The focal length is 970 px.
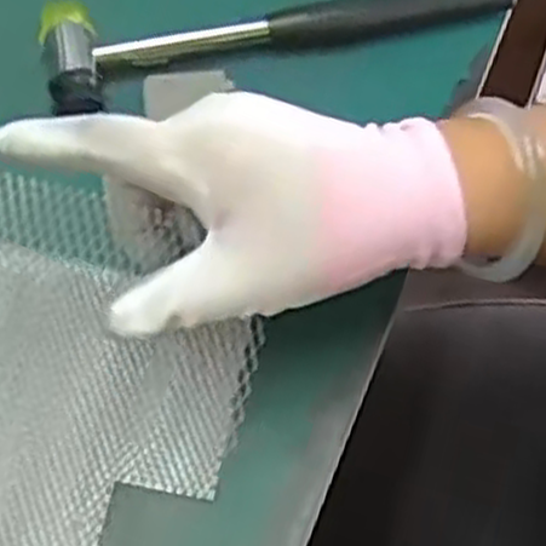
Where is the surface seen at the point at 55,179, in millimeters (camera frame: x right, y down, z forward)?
(-86, -37, 384)

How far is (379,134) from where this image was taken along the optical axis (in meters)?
0.386

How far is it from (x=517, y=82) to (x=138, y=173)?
71.6 cm

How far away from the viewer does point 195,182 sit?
0.353 m

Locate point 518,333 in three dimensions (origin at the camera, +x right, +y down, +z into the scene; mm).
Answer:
(134, 33, 532)

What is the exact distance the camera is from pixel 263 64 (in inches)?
19.53

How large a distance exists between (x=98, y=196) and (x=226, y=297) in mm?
69

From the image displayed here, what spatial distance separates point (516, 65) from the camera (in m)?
0.974

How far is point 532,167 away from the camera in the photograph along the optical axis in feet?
1.289

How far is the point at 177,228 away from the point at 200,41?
0.132 meters

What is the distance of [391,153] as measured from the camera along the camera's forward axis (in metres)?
0.373

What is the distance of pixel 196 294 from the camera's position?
1.203ft

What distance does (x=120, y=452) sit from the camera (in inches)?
16.04

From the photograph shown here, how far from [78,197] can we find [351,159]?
0.366ft

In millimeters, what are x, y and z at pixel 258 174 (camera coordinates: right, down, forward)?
(-5, -36, 350)

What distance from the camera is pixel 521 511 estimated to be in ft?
1.682
